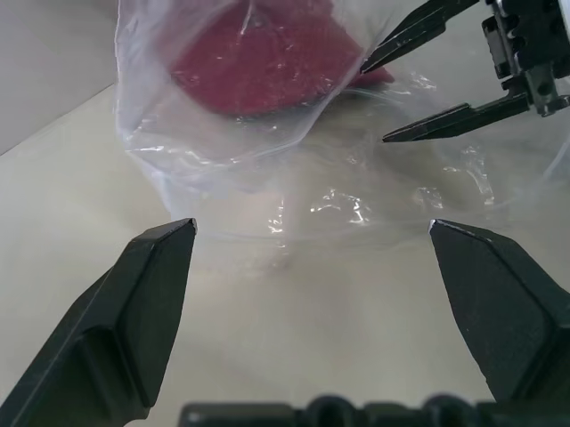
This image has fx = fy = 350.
At what distance from the camera does the spot at (449, 224) appear?
(A) 2.5 centimetres
(B) 18.5 centimetres
(C) 4.9 centimetres
(D) 9.5 centimetres
=> D
For the spot at (476, 189) and the spot at (526, 295), whose distance to the camera is larger?
(A) the spot at (526, 295)
(B) the spot at (476, 189)
=> B
Which of these two is further from the camera: the spot at (172, 327), the spot at (345, 179)?
(A) the spot at (345, 179)
(B) the spot at (172, 327)
=> A
From where this photo was taken, how far away is the spot at (503, 349)?
(A) 3.7 centimetres
(B) 7.0 centimetres
=> B
Where along the depth axis is the spot at (550, 70), counting from the camera?
(A) 15.3 centimetres
(B) 31.6 centimetres
=> A
Can you estimate how far the spot at (345, 179) is from the spot at (526, 295)?
(A) 10.1 centimetres
(B) 15.7 centimetres
(C) 24.2 centimetres
(D) 6.6 centimetres
=> B
